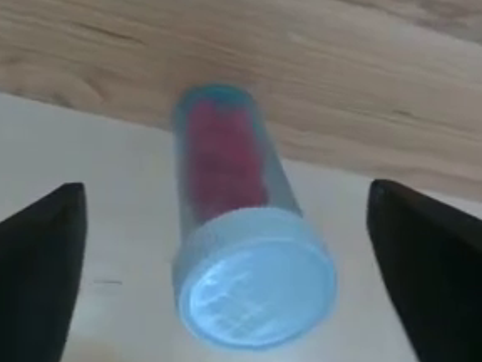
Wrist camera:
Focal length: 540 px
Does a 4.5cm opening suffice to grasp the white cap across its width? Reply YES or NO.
YES
